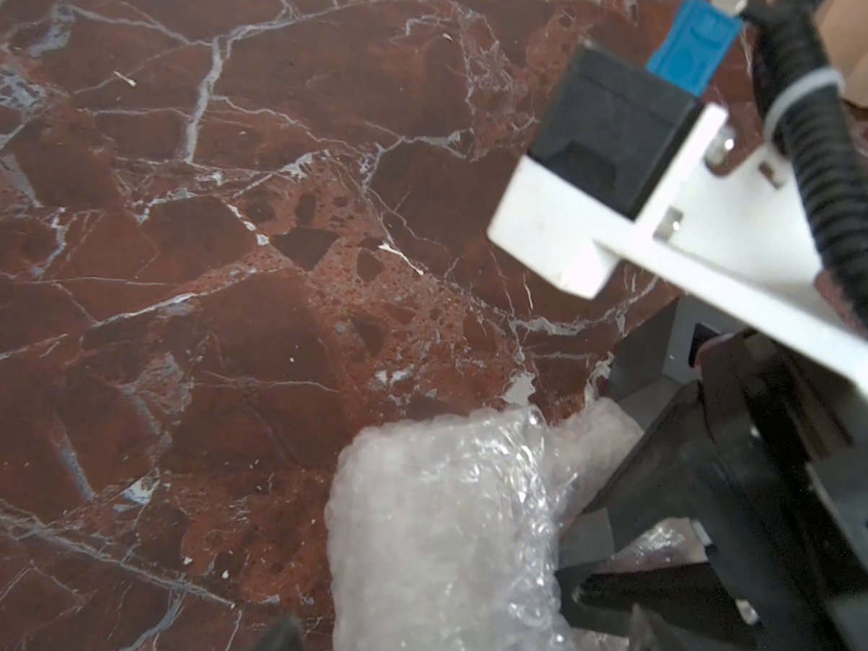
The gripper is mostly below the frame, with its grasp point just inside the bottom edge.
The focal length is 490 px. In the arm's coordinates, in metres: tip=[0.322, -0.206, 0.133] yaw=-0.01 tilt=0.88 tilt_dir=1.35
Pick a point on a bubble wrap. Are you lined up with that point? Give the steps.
Bubble wrap: at (417, 538)
Going straight down, the gripper lands at: (435, 624)
Gap right in the image: about -0.005 m
Gap up in the image: about 0.019 m
Image right, in the arm's axes = (cos(yaw), sin(yaw)) = (cos(-0.01), sin(-0.01)) = (1.000, -0.010)
Image up, in the arm's axes = (-sin(yaw), cos(yaw)) = (0.010, 1.000)
Move = gap right * image right + gap up * image up = -0.005 * (1.000, -0.010) + 0.019 * (0.010, 1.000) = (-0.005, 0.019) m
Goal = tip + move = (0.322, -0.206) + (-0.005, 0.019) = (0.317, -0.187) m
Distance to move = sqrt((-0.005)^2 + 0.019^2) = 0.01965 m
Lined up (within 0.02 m)? 0.01965 < 0.02, so yes
